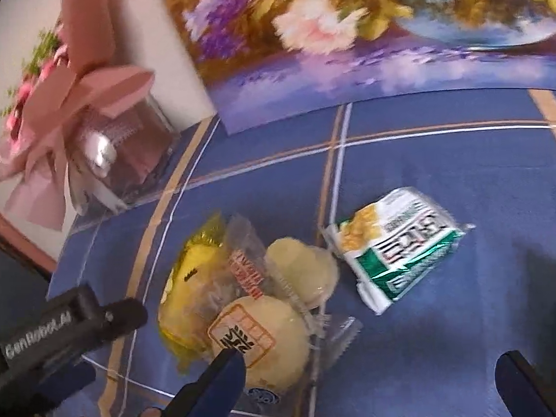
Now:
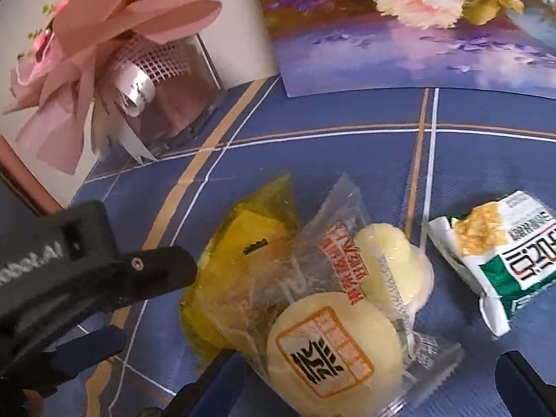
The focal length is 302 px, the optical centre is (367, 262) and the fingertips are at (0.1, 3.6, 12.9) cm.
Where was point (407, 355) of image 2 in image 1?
[308, 330]
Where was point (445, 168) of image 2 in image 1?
[351, 178]
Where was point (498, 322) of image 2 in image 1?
[377, 300]
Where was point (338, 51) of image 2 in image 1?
[261, 88]
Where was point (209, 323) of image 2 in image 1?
[176, 329]
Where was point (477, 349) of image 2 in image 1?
[372, 323]
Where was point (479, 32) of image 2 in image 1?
[376, 45]
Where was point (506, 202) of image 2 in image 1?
[383, 201]
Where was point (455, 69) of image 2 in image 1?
[361, 83]
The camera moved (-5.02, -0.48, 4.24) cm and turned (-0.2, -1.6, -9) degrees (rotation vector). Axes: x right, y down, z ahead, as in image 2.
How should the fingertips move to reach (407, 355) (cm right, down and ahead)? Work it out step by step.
Same point in image 1: (308, 330)
Lens distortion: small
Corrected for the turn = (308, 330) rotated by (0.2, 1.6, 9) degrees = (307, 319)
Shift in x = 307 - 407 = -100 px
Pixels from centre = 307 - 367 = -60 px
Depth = (focal length × move right - pixels from centre × move ahead) / shift = (302 × (-5.02) - (-60) × 4.24) / (-100) = (-1516.04 - (-254.4)) / (-100) = -1261.64 / (-100) = 12.6 cm
Right of the camera ≈ 1.8 cm
Down from the camera ≈ 4.1 cm
Offset = (right, down, depth) - fingertips = (1.8, 4.1, 12.6) - (0.1, 3.6, 12.9) = (1.7, 0.5, -0.3) cm
Between the fingers? yes
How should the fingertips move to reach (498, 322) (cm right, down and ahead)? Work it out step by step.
Same point in image 1: (377, 300)
Lens distortion: too large to triangulate
Estimated depth ≈ 11.9 cm
Right of the camera ≈ 5.6 cm
Down from the camera ≈ 2.6 cm
Offset = (right, down, depth) - fingertips = (5.6, 2.6, 11.9) - (0.1, 3.6, 12.9) = (5.5, -1.0, -1.0) cm
Between the fingers? no
